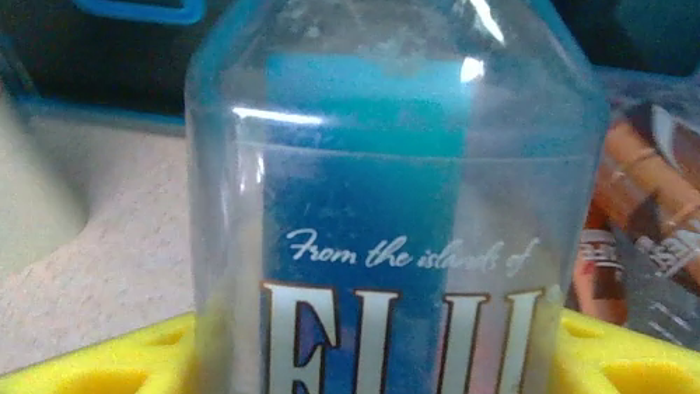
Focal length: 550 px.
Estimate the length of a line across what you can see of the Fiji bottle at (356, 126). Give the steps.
Real span ≈ 5.4 cm
Edges: (186, 126), (606, 126)
Apparent span = 606 − 186 = 420 px
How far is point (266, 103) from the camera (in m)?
0.062
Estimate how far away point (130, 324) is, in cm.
49.9
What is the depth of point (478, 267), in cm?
6.5
